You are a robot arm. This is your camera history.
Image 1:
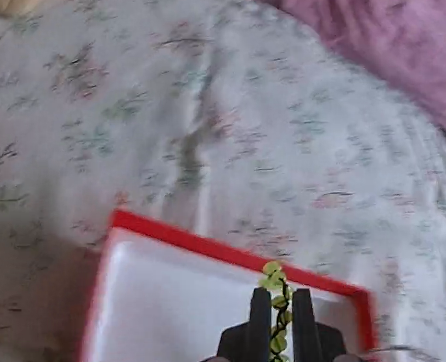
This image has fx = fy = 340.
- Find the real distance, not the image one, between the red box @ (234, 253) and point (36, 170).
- ~5.6 inches
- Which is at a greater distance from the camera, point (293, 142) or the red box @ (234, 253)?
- point (293, 142)
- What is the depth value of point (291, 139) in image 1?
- ~12.7 inches
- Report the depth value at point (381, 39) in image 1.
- ~20.6 inches
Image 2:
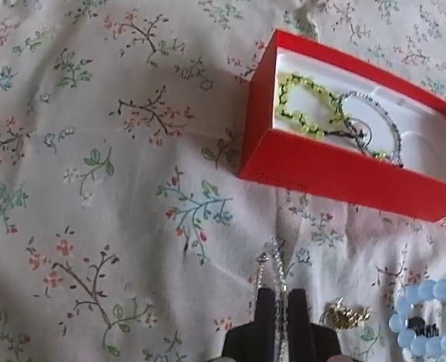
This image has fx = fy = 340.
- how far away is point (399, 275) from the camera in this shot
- ~8.5 inches
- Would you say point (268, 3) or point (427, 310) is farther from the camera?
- point (268, 3)
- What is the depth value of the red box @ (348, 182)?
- ~8.2 inches
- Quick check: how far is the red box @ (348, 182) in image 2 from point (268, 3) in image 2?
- ~8.5 inches
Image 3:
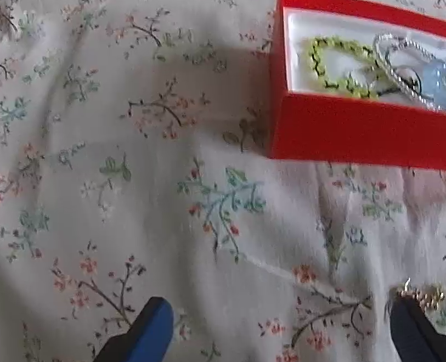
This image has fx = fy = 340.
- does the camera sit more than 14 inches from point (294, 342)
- nope
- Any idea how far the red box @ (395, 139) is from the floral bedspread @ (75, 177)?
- ~7.4 inches
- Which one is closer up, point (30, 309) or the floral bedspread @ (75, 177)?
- point (30, 309)
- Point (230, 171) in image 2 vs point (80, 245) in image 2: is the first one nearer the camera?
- nope
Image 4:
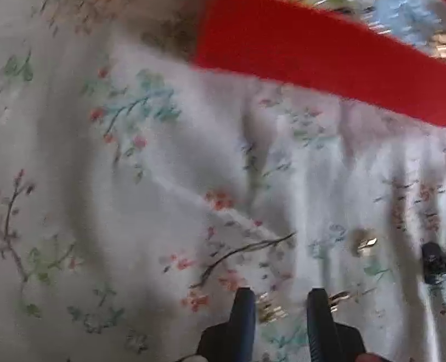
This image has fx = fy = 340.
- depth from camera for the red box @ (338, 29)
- ~5.0 inches
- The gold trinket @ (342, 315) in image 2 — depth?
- ~7.6 inches
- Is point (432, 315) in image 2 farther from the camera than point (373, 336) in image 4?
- yep
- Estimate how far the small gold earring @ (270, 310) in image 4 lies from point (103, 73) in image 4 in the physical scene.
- ~5.1 inches
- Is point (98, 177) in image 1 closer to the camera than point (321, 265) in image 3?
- nope
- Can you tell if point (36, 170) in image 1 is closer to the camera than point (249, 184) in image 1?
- yep
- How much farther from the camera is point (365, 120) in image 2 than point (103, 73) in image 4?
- 3.3 inches
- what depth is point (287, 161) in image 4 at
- ~6.1 inches
